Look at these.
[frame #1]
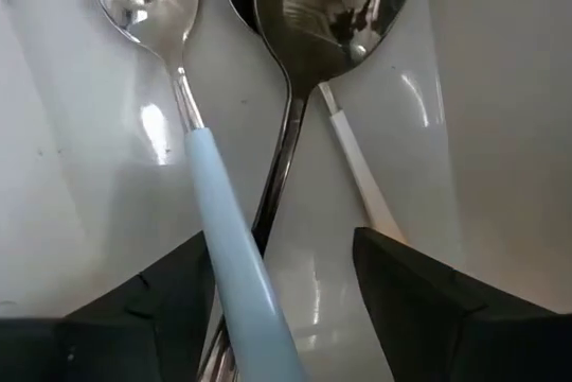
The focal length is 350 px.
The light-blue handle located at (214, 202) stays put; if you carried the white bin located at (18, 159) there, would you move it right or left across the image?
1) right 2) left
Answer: 1) right
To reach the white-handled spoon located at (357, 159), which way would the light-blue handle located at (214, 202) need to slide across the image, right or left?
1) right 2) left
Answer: 1) right
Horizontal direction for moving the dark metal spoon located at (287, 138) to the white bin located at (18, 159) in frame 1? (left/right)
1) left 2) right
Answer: 1) left
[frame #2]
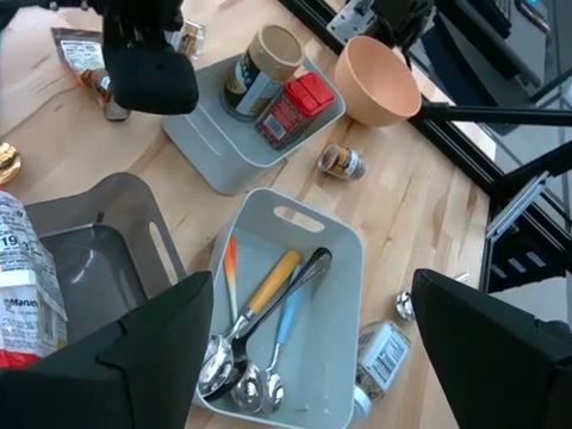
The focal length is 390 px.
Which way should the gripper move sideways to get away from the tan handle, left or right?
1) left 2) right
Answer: 2) right
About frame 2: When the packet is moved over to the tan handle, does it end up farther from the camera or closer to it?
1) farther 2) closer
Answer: 1) farther
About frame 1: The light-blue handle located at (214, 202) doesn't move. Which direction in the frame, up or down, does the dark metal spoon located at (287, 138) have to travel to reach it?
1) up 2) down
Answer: 2) down
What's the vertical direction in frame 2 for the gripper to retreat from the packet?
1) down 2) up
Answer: 2) up
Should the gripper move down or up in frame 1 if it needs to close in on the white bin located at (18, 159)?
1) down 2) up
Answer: 2) up
